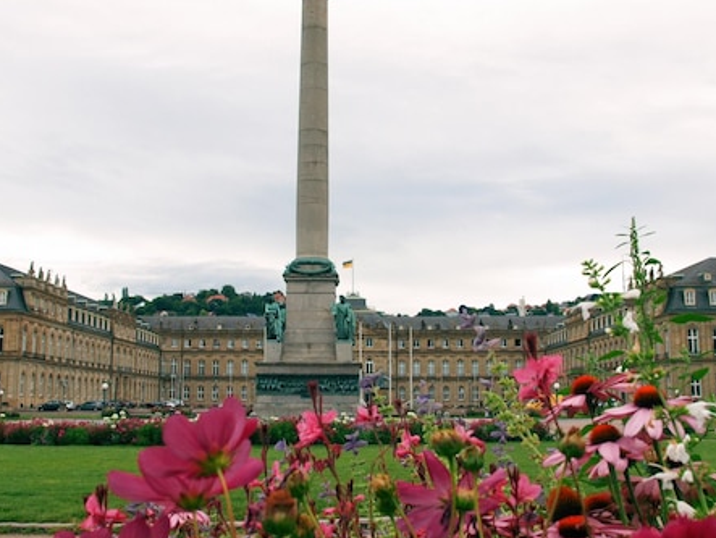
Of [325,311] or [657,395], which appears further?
[325,311]

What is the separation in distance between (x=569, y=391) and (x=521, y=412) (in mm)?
585

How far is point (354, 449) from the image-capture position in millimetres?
3478

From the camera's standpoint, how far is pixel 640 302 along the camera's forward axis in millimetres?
2383

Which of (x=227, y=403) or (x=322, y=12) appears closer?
(x=227, y=403)

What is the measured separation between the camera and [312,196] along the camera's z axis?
37291 millimetres

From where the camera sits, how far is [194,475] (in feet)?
5.13

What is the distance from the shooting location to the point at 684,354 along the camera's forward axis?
275cm

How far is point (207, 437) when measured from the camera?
1576 millimetres

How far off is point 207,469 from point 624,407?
1131 millimetres

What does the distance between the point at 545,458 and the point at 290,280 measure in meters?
33.8

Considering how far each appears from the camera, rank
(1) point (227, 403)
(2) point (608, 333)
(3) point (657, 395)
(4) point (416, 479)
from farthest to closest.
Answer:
(4) point (416, 479)
(2) point (608, 333)
(3) point (657, 395)
(1) point (227, 403)

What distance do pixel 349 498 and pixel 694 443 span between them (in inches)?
45.0

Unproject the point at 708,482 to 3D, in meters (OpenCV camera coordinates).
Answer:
(1.08, 0.66, 2.82)

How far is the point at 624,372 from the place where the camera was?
2.65m

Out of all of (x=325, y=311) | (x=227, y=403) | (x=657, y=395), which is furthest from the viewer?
(x=325, y=311)

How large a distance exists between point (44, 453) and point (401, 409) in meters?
26.1

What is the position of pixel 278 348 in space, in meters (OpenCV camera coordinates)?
(-3.12, 3.12, 35.49)

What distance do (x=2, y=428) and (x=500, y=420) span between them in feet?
106

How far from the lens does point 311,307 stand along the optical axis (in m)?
35.9

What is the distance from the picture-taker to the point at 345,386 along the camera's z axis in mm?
34216

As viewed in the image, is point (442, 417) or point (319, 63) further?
point (319, 63)

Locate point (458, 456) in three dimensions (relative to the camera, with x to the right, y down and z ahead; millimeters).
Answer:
(235, 439, 2130)
